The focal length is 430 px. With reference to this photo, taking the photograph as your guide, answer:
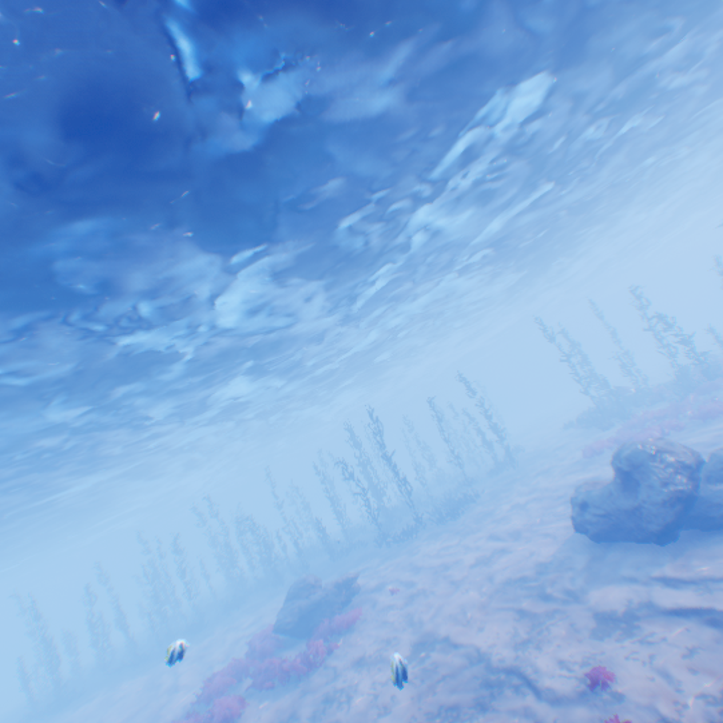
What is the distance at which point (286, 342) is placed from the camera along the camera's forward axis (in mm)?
23252

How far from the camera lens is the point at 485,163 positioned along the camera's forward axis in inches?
614

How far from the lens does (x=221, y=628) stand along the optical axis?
2683cm

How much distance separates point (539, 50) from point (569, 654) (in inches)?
570

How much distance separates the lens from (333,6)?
7.71 meters

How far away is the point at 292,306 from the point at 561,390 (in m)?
67.9

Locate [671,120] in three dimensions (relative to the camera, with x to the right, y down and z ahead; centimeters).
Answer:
(1459, -1133, 2024)

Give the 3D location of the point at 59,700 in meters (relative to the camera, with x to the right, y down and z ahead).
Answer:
(-19.42, 21.82, 27.32)

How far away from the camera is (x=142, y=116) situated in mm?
7899

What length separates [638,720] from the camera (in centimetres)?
654

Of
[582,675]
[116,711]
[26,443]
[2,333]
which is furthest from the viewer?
[116,711]

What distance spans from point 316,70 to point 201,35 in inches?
95.8

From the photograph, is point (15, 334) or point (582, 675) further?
point (15, 334)

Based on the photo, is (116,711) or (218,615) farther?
(218,615)

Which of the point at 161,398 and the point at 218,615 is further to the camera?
the point at 218,615

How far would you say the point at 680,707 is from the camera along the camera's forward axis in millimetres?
6399

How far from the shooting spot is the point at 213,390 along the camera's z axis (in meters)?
24.9

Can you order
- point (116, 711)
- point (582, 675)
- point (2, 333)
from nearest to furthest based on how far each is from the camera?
point (582, 675), point (2, 333), point (116, 711)

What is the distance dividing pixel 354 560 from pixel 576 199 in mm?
25154

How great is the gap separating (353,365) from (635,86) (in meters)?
26.0

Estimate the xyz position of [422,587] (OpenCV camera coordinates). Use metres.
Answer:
(2.37, 8.70, 16.46)

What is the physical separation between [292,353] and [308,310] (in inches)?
221

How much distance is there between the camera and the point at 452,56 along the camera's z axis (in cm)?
1014
